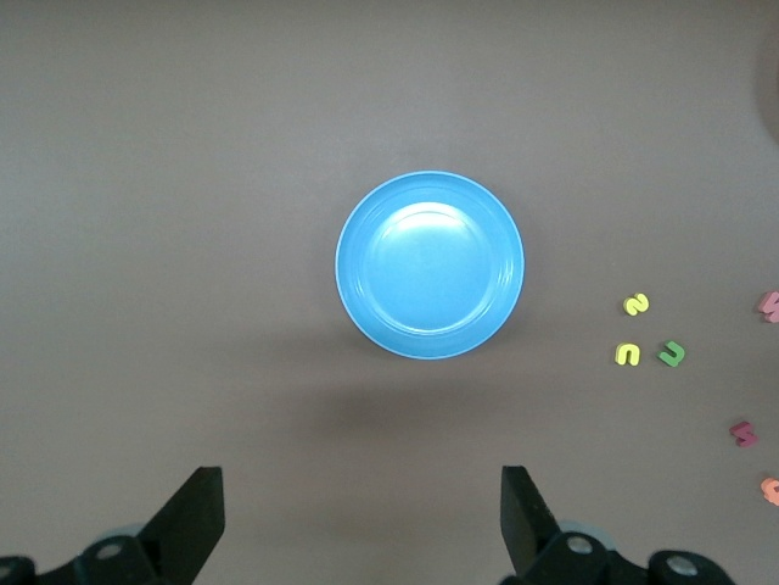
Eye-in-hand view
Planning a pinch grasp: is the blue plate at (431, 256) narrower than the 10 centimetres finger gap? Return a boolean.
false
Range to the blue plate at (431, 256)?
50.9 centimetres
